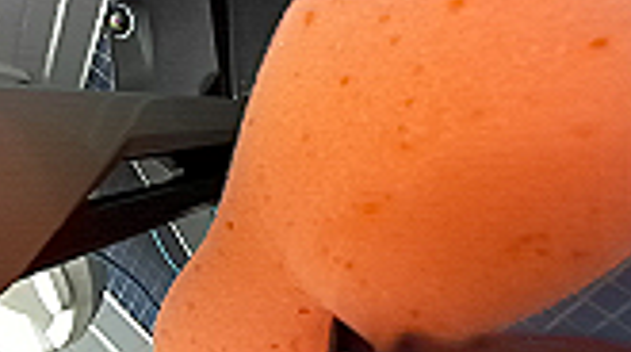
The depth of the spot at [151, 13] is 526 millimetres.
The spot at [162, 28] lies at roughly 519 millimetres from the camera.
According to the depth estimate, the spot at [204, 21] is 486 millimetres from the camera.
